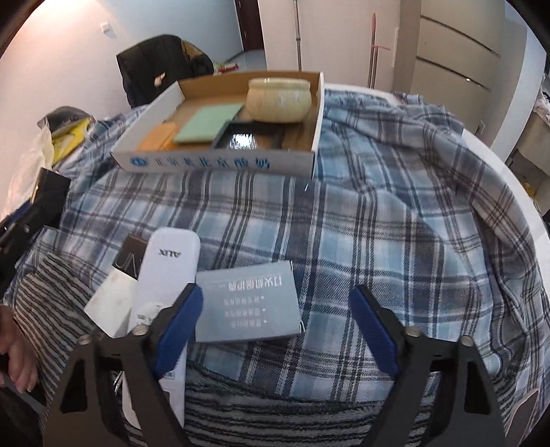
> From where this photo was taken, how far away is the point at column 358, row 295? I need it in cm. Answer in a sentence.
Measured from the camera, the point at column 358, row 295 is 9.6cm away.
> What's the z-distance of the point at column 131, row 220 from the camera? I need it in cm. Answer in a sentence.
In camera coordinates, the point at column 131, row 220 has a depth of 19.1cm.
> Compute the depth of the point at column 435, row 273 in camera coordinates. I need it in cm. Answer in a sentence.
The range from the camera to the point at column 435, row 273 is 12.7cm.
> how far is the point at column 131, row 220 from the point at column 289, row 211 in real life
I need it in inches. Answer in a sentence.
The 3D distance between the point at column 289, row 211 and the point at column 131, row 220 comes to 6.5in.
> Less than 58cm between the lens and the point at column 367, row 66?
no
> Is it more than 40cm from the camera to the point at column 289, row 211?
no
